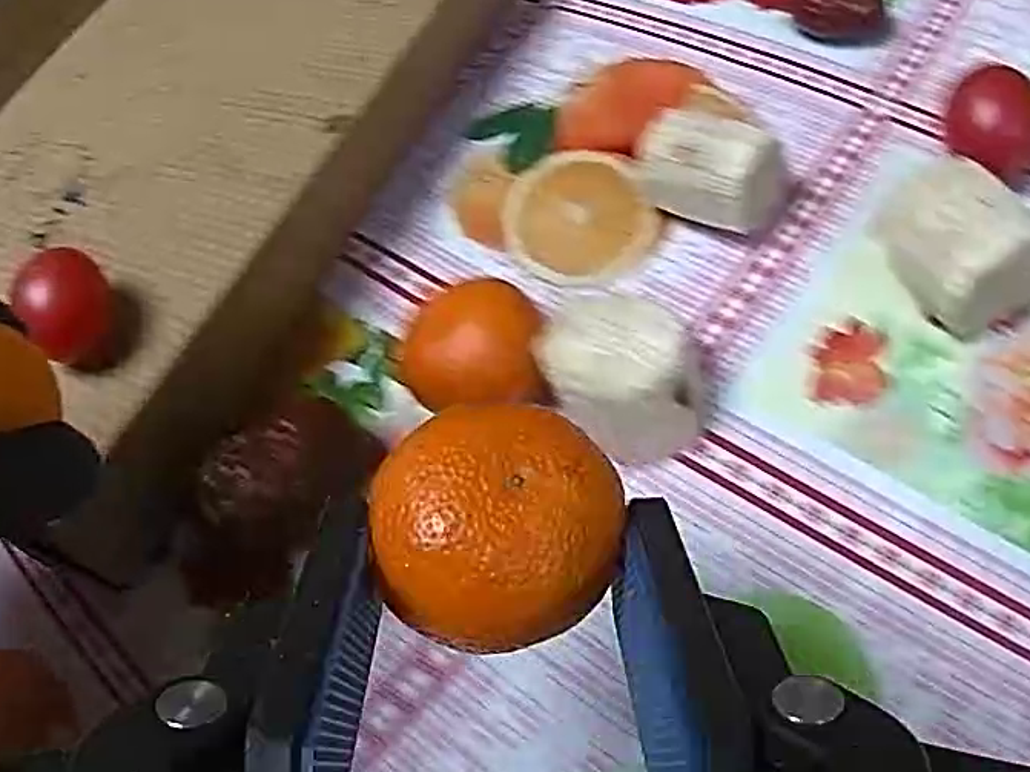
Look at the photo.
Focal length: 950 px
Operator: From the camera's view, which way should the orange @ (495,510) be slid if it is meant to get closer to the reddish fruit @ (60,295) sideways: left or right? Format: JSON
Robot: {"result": "left"}
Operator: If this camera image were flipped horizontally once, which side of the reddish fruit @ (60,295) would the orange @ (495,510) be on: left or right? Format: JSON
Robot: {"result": "left"}
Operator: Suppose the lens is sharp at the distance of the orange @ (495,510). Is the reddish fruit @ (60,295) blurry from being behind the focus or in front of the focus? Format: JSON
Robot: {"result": "behind the focus"}
